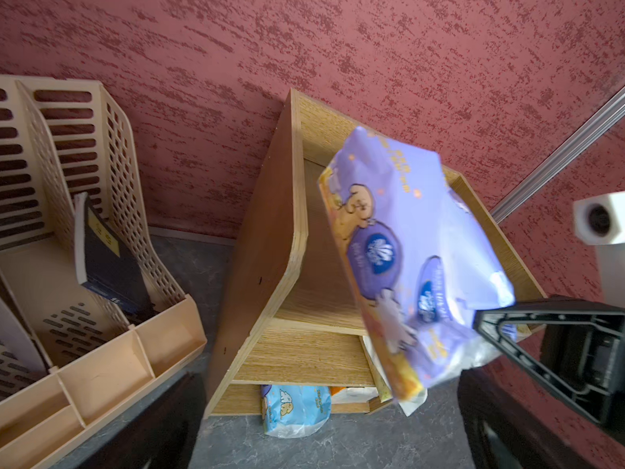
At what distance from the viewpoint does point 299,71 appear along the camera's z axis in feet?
1.429

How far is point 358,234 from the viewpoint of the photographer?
0.491 ft

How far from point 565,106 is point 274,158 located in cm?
69.8

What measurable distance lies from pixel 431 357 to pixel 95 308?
54.0cm

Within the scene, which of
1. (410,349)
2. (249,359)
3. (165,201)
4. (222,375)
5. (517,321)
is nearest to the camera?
(410,349)

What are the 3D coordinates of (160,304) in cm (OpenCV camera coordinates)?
(-27.3, 11.9, 50.9)

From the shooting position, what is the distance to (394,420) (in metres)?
0.555

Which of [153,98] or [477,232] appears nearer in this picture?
[477,232]

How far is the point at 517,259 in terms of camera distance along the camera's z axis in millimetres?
328

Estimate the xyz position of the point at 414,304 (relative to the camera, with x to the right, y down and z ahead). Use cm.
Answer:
(5.1, 3.2, 12.9)

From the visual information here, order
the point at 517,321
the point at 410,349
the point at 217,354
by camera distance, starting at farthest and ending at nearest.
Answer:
the point at 217,354 > the point at 517,321 > the point at 410,349

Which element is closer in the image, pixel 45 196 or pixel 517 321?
pixel 517 321

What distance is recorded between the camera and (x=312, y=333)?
1.333 feet

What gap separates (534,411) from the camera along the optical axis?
64.6 cm

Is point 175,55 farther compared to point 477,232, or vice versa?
point 175,55

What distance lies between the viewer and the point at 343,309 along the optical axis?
0.861 ft

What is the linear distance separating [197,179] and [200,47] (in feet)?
0.761

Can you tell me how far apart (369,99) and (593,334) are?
44.7cm

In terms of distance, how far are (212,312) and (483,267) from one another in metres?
0.502

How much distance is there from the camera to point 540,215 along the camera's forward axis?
699 millimetres

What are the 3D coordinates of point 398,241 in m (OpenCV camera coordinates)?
(0.045, 0.003, 0.135)

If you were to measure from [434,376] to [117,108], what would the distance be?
0.467 m

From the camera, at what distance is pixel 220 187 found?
0.582m
